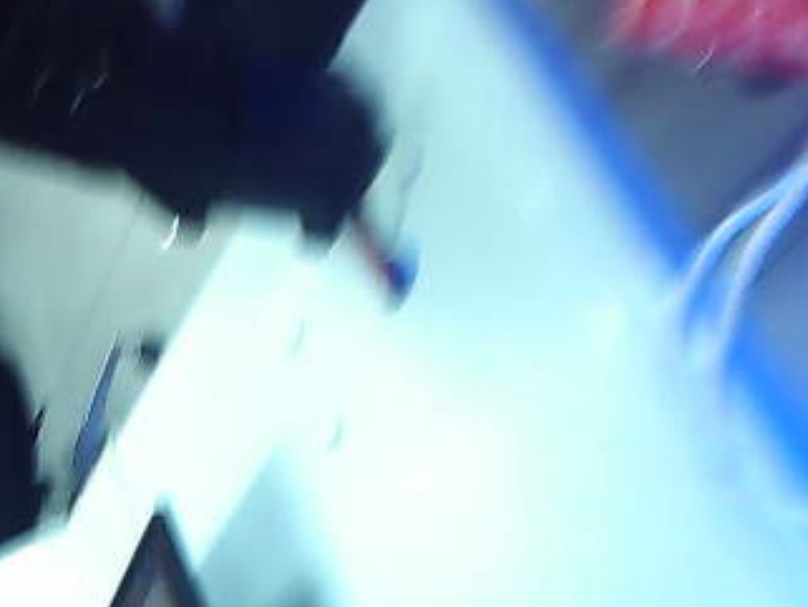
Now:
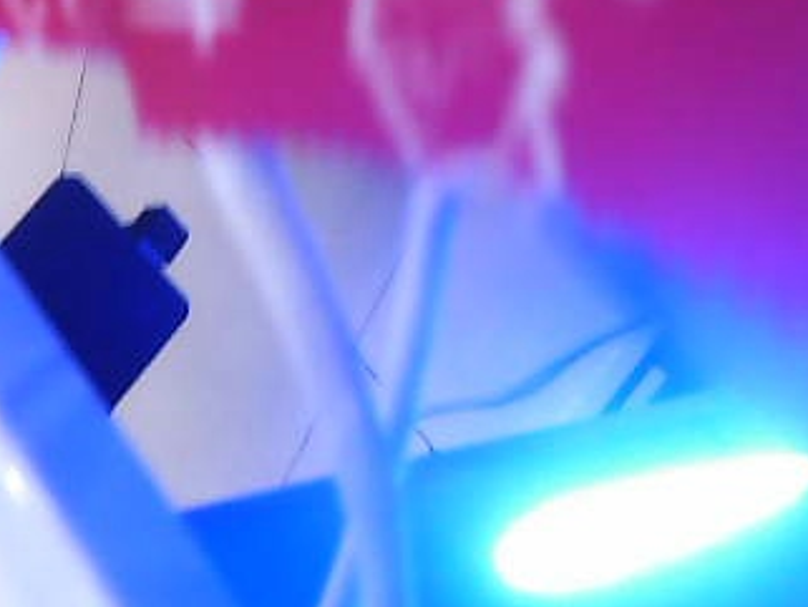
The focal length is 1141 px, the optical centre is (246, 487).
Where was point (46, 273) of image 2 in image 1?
hidden
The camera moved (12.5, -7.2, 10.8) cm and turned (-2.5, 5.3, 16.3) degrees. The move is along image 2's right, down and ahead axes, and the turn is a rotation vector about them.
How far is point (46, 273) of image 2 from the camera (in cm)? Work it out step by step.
Same point in image 1: hidden, so can't triangulate
Depth ≈ 35.5 cm
